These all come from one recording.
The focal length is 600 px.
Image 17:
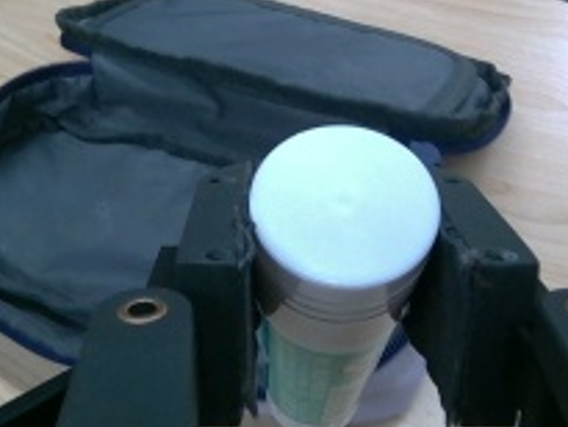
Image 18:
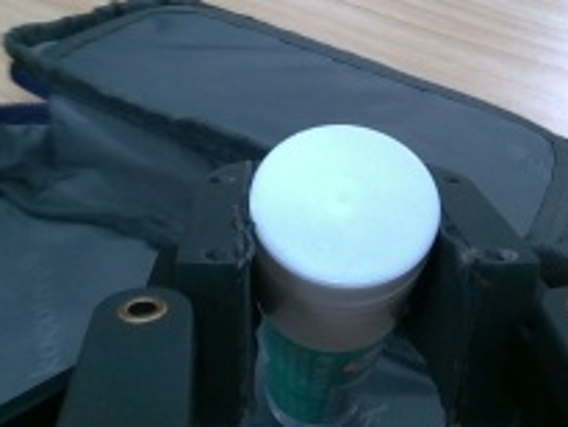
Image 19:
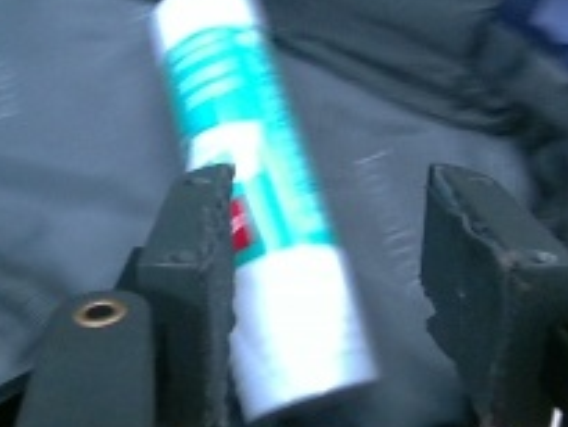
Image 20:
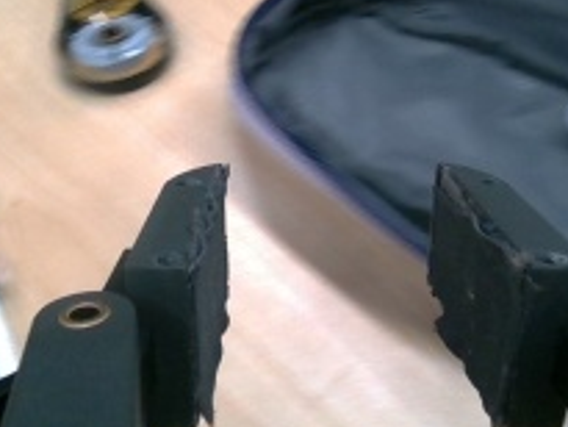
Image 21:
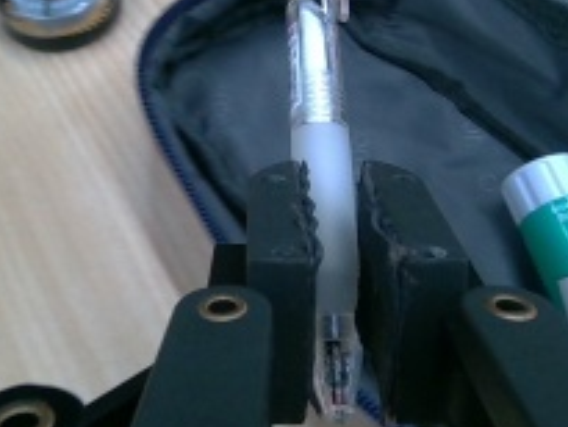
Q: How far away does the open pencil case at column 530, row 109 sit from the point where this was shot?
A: Approx. 20.3 cm
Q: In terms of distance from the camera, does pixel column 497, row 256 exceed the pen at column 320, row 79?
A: Yep
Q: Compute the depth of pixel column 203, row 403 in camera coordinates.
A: Approx. 5.8 cm
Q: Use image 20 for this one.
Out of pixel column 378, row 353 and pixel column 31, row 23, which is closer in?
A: Pixel column 378, row 353
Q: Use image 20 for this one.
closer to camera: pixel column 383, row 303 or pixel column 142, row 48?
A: Pixel column 383, row 303
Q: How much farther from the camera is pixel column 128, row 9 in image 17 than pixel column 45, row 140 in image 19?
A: 17.0 cm
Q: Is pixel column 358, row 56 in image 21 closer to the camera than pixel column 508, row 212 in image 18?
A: Nope
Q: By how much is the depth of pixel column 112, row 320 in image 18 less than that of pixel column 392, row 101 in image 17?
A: 16.1 cm
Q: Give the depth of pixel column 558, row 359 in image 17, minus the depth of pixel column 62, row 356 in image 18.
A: -11.1 cm
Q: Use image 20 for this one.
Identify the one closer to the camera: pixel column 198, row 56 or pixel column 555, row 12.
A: Pixel column 555, row 12
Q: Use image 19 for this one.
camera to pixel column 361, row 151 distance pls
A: Approx. 14.9 cm
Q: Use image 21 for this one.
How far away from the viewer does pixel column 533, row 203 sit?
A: Approx. 17.6 cm
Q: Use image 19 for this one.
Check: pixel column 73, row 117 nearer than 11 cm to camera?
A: Nope
